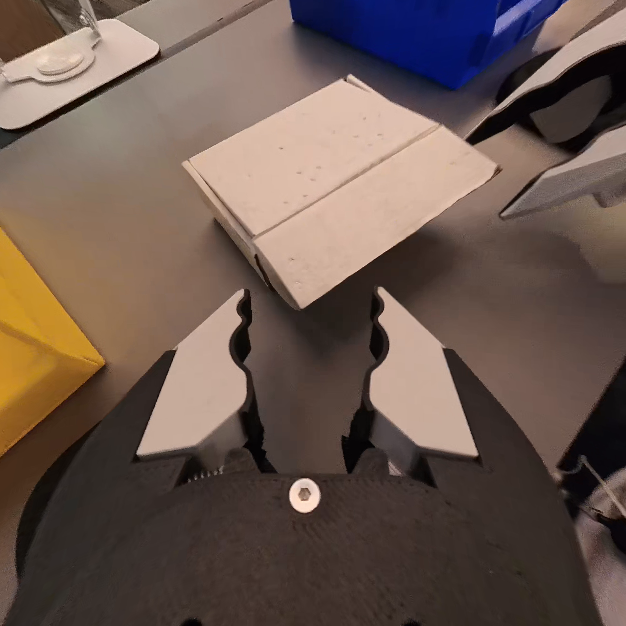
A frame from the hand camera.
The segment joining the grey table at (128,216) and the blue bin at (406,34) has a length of 34.1 cm.
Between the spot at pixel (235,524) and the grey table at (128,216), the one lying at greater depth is the grey table at (128,216).
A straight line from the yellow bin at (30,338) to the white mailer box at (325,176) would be 18.2 cm long.
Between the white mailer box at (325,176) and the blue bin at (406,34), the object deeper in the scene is the blue bin.
